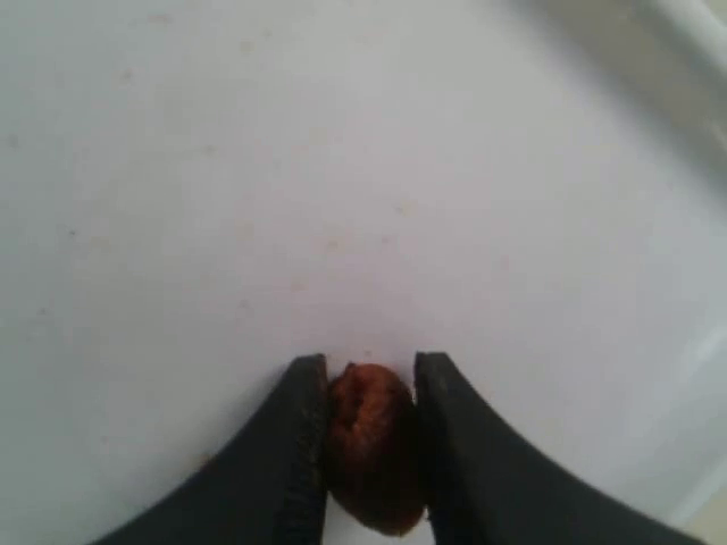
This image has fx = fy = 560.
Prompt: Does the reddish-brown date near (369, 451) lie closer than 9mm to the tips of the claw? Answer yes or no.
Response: No

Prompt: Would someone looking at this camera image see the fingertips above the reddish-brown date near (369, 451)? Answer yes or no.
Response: Yes

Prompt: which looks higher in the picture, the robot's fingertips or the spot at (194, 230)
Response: The spot at (194, 230)

